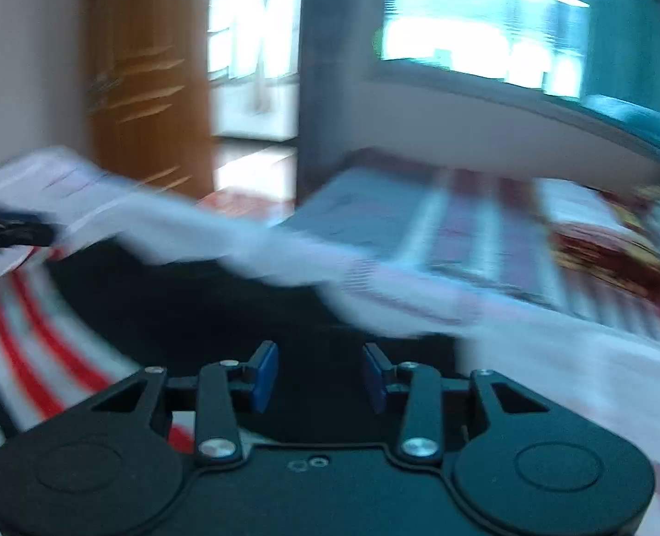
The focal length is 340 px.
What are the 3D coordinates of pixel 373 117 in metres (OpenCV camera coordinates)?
(0.220, -0.753, 1.592)

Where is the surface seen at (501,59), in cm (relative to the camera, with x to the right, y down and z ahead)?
(85.5, -103.4, 131.7)

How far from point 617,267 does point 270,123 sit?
3406 millimetres

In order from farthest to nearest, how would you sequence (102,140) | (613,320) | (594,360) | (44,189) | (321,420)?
(102,140) > (613,320) > (44,189) > (594,360) > (321,420)

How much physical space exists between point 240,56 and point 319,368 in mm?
3997

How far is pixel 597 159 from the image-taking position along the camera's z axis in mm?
1224

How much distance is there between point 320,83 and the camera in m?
1.49

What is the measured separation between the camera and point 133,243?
0.32 m

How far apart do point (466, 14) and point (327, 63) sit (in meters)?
0.77

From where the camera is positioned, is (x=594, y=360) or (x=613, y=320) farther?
(x=613, y=320)

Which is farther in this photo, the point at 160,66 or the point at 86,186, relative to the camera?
the point at 160,66

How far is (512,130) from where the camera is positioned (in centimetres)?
136.7

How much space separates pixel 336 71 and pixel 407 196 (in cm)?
79.4

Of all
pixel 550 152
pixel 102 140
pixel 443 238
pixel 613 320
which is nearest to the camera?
pixel 613 320

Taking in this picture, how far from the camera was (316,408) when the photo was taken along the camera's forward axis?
0.601ft

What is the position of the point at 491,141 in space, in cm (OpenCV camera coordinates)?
(77.5, -60.3, 143.3)

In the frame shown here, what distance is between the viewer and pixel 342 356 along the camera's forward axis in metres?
0.22

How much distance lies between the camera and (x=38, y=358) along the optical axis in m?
0.19

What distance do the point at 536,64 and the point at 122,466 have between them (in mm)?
1913

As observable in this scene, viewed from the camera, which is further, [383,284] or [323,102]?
[323,102]

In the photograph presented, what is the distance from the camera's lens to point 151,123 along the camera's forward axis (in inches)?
68.25

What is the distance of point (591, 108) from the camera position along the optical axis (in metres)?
1.24

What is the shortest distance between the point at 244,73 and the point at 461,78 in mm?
2819
